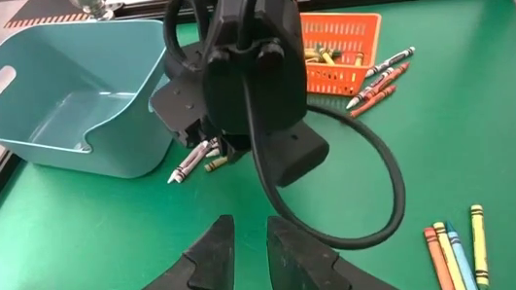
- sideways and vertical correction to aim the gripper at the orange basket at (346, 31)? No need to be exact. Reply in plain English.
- Correction is 164 millimetres to the right and 94 millimetres up.
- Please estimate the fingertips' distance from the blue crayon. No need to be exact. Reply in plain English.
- Around 269 millimetres to the blue crayon.
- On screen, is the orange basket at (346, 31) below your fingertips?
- No.
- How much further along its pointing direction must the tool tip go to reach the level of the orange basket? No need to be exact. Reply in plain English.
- Approx. 389 millimetres.
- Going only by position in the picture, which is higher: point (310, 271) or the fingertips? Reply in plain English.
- In the picture, the fingertips appear higher than point (310, 271).
